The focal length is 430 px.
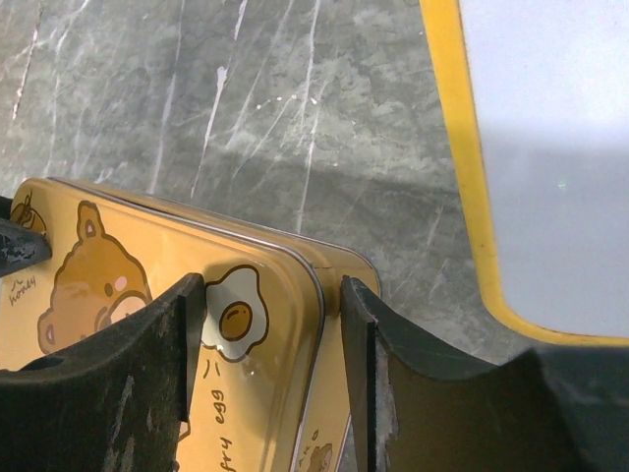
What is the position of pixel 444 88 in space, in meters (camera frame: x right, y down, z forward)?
(0.055, -0.062, 0.182)

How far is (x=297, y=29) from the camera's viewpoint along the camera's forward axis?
0.720 feet

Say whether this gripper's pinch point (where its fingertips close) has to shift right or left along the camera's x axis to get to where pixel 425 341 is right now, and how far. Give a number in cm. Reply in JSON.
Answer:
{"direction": "right", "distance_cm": 3.6}

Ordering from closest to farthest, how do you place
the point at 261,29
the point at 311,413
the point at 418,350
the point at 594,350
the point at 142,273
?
1. the point at 594,350
2. the point at 418,350
3. the point at 311,413
4. the point at 142,273
5. the point at 261,29

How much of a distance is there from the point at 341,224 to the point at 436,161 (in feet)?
0.165

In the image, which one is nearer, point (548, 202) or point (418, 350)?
point (418, 350)

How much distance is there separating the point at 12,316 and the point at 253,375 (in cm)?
15.0

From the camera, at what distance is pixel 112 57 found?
0.953ft

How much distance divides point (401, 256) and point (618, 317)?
0.078 metres

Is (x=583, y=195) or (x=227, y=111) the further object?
(x=227, y=111)

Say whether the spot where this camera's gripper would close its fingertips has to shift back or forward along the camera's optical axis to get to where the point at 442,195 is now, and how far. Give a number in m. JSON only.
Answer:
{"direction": "forward", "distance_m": 0.031}

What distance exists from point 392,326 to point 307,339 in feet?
0.142

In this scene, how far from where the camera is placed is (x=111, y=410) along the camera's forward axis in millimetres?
67

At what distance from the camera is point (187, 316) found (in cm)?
11.5

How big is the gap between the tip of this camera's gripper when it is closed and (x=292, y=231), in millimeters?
67

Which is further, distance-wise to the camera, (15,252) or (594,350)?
(15,252)

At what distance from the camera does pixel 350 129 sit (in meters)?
0.202

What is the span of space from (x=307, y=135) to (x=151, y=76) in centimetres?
12.8

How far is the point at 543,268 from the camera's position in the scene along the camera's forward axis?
6.34 inches

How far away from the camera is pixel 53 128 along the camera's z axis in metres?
0.319

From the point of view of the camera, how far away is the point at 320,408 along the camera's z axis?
0.493 feet

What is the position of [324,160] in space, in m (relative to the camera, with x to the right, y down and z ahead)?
(0.005, -0.036, 0.207)

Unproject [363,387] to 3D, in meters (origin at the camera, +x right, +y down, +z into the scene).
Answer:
(0.011, 0.036, 0.101)

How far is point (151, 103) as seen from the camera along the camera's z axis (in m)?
0.268

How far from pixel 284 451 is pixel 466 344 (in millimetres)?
82

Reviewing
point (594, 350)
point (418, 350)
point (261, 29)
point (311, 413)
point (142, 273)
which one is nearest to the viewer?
point (594, 350)

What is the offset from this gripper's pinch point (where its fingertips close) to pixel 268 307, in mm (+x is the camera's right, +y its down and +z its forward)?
(-1, 5, -14)
